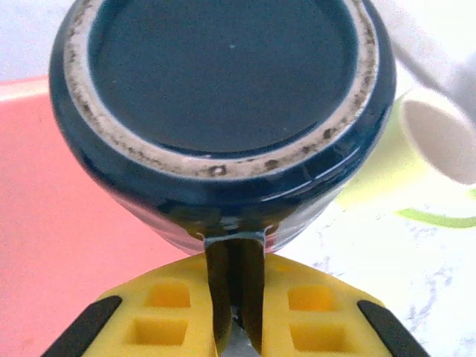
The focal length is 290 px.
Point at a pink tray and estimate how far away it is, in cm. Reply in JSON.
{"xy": [73, 245], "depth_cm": 18.7}
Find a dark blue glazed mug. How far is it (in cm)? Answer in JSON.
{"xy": [224, 117], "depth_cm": 5.6}
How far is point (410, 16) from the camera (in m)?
0.451
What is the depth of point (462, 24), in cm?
41.9
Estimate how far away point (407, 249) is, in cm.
29.2
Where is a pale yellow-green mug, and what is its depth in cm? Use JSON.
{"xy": [422, 161], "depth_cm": 18.9}
